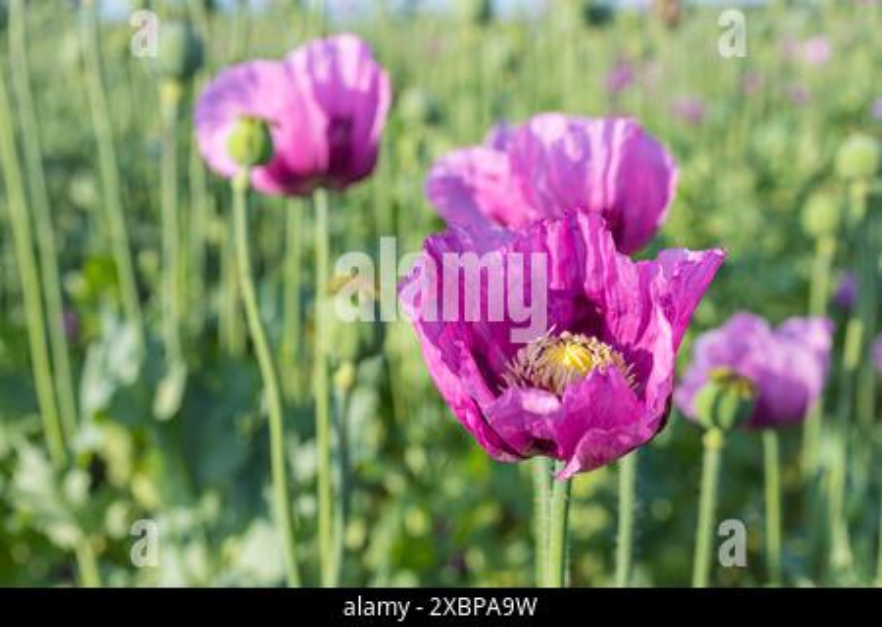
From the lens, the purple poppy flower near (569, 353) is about 592 millimeters away.
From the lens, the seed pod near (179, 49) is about 974 millimeters away.
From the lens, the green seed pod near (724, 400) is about 768 millimeters away.
